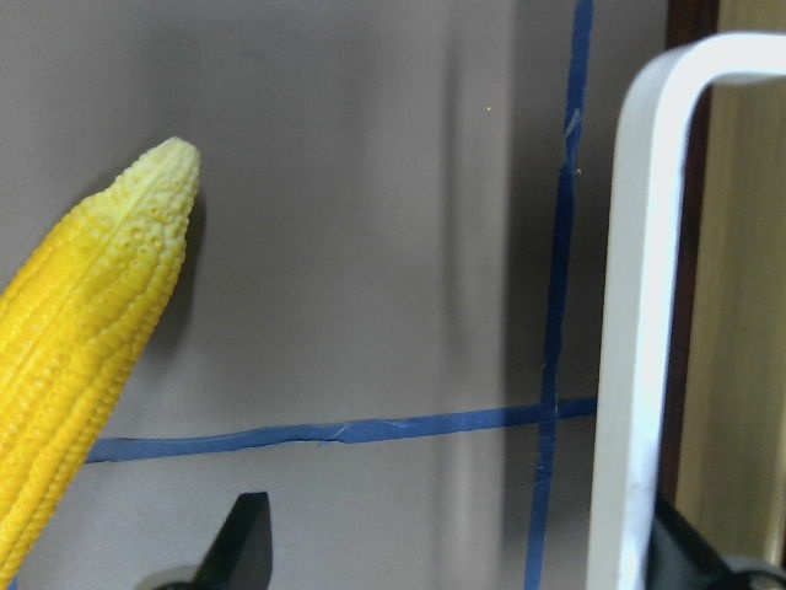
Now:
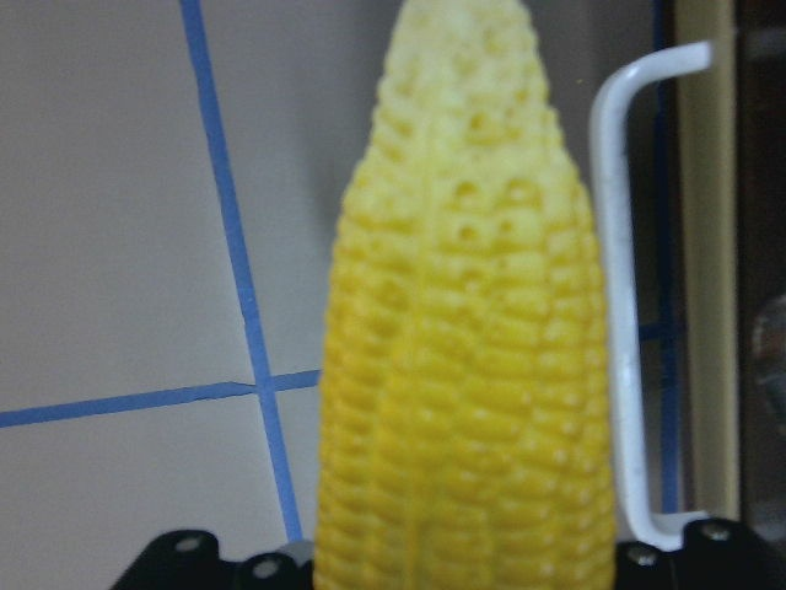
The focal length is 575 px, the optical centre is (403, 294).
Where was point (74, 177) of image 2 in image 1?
out of view
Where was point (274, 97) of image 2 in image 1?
[86, 47]
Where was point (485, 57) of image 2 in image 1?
moved
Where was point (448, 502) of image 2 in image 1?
out of view
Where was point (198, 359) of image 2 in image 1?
out of view
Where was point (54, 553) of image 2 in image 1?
out of view
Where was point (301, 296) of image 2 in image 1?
hidden
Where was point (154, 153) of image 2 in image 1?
out of view
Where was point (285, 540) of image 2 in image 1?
out of view
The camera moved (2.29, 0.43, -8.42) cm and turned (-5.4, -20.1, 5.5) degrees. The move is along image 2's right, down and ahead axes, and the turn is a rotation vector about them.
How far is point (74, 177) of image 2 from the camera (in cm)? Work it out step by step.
In image 1: out of view, so can't triangulate
Depth by eye: about 32.3 cm
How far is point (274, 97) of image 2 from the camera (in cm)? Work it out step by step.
In image 1: (86, 47)
Lens distortion: small
Without the rotation = (86, 47) rotated by (5.4, 20.1, -5.5) degrees = (285, 35)
Parallax in y = 35 - 97 = -62 px
Pixels from centre = 35 - 294 = -259 px
Depth = (focal length * move down - pixels from centre * move ahead) / parallax = (575 * 0.43 - (-259) * (-8.42)) / (-62) = (247.25 - 2180.78) / (-62) = -1933.53 / (-62) = 31.2 cm
